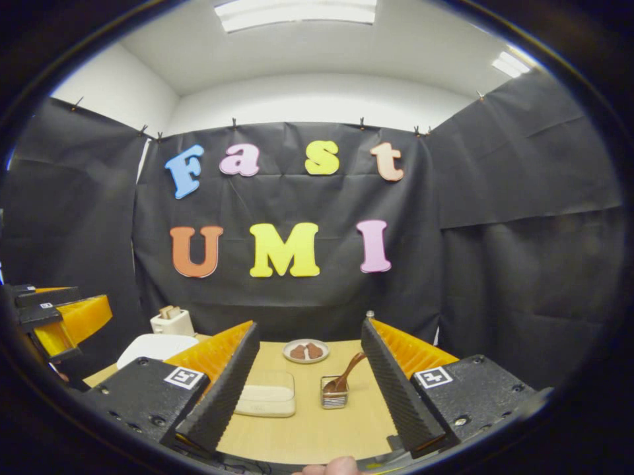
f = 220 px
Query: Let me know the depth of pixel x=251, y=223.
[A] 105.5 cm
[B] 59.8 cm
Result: A
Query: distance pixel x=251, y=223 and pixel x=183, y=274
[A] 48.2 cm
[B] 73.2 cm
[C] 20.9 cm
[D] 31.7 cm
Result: A
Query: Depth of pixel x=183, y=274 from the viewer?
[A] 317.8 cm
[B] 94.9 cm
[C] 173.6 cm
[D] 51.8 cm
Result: B
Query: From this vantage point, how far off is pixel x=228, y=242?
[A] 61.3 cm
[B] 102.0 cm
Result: B
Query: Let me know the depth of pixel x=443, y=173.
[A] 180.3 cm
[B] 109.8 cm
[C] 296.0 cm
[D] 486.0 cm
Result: B
